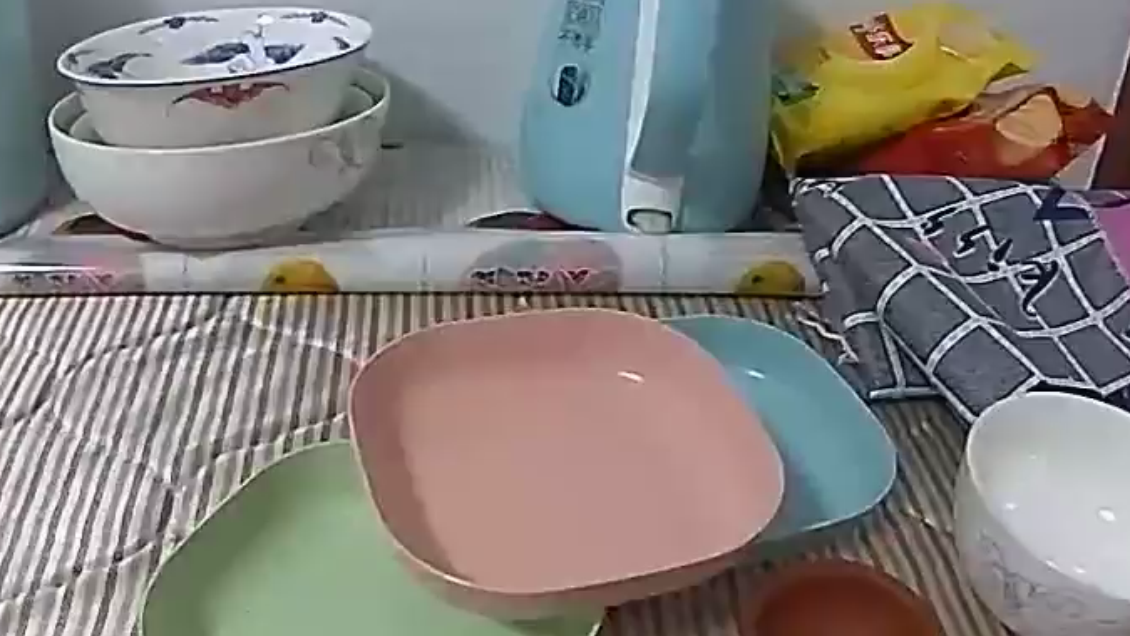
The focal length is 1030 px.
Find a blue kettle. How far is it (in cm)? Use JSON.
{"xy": [650, 76], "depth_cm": 49.9}
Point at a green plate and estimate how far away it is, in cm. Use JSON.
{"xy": [287, 626], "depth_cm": 34.2}
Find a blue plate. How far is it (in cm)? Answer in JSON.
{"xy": [836, 452], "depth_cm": 43.3}
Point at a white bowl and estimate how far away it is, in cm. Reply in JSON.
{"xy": [1097, 536], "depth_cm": 39.9}
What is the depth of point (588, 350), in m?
0.407
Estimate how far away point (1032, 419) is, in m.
0.407
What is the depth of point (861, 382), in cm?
49.6
